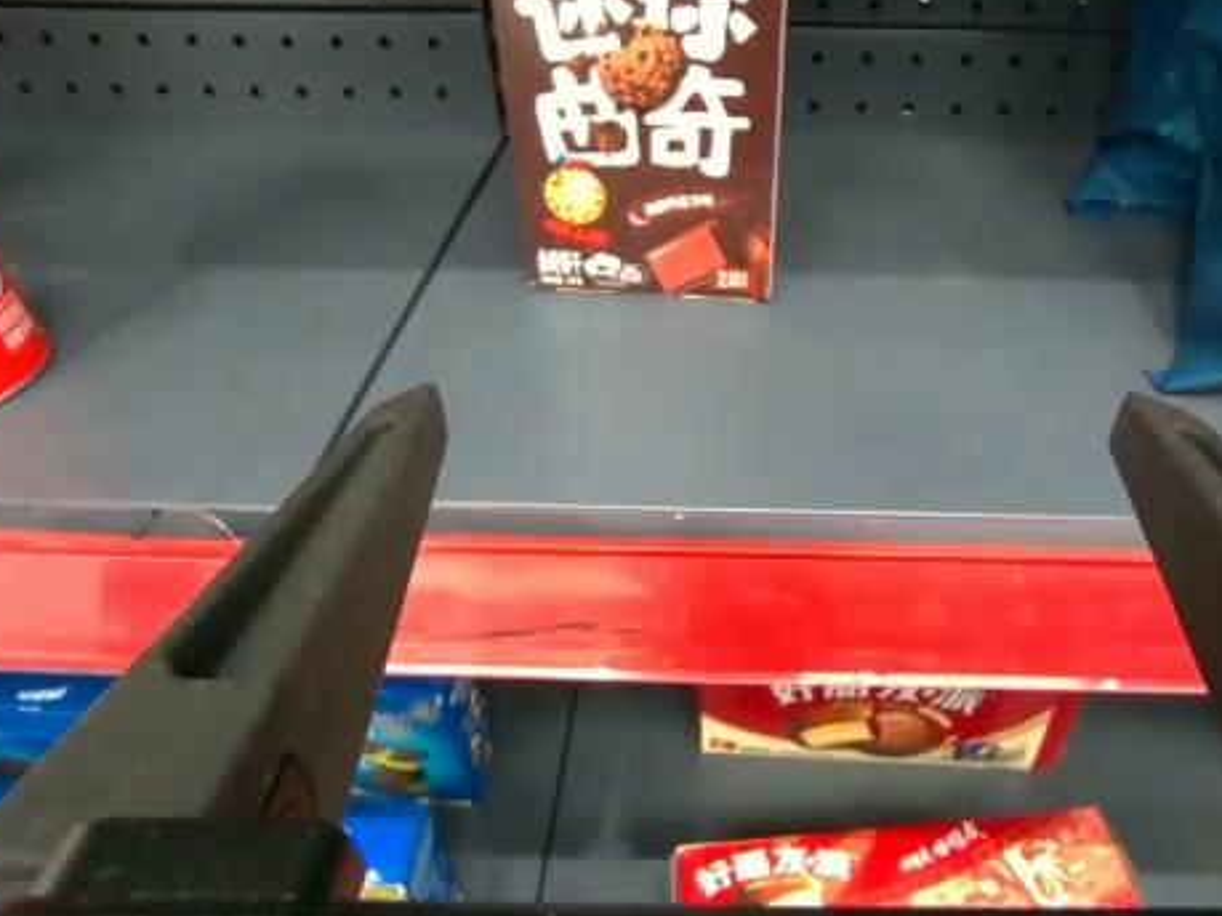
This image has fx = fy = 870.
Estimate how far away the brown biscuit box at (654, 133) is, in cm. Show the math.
Real span ≈ 9.2 cm
Edge pixels: (509, 133), (778, 133)
Span in the image = 778 − 509 = 269 px
Depth = focal length × real span / span in the image = 870 × 9.2 / 269 = 29.8 cm
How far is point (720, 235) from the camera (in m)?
0.318
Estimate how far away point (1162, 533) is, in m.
0.113
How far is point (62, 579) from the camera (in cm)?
23.9
